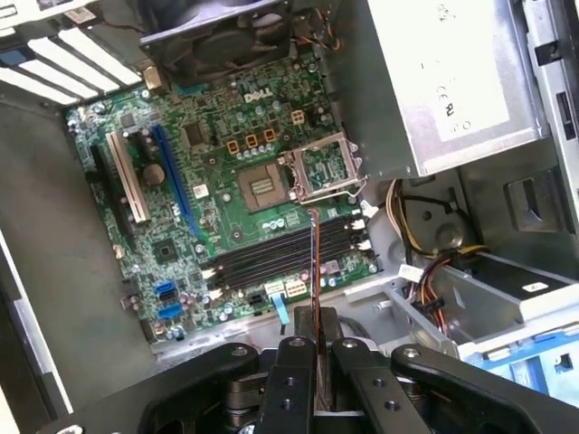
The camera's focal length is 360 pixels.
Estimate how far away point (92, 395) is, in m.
0.262
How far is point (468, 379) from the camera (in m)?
0.092
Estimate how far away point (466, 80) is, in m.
0.205
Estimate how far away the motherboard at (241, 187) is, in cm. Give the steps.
True size ≈ 24.8 cm
Edges: (106, 229), (354, 153)
Size in pixels = √((354 − 106)² + (229 − 153)²) = 259 px
Distance = focal length × true size ÷ size in pixels = 360 × 24.8 ÷ 259 = 34.5 cm
